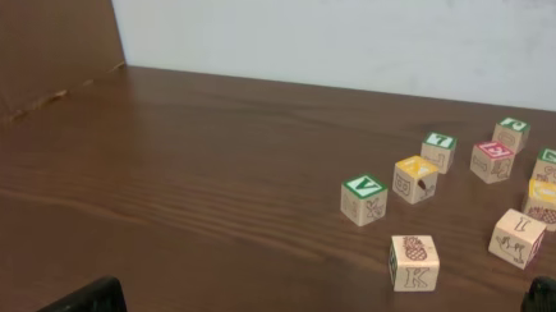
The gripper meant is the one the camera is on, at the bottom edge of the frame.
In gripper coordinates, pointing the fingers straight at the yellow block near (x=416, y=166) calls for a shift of 8.9 centimeters right and 10.9 centimeters down.
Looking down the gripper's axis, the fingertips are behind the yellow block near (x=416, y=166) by 27.8 centimeters.
